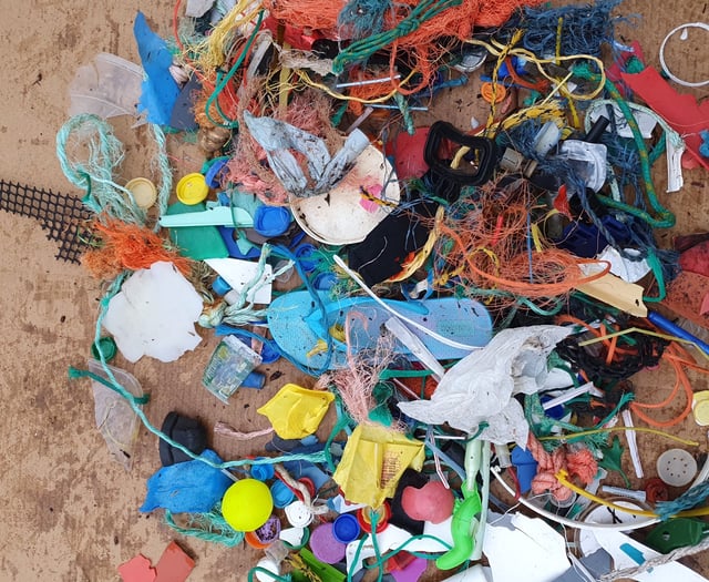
**will need to grip the yellow plastic bag located at (376, 463), how wide is it
Round it.**
9 centimeters.

**From end to end, how long is the blue plastic fragment located at (155, 74)? Round it.**
13 centimeters.

**Can I get the width of the white plastic shard located at (492, 386)? Round it.**
10 centimeters.

**Looking at the pink plastic piece located at (428, 502), how wide is it? Round it.**
6 centimeters.

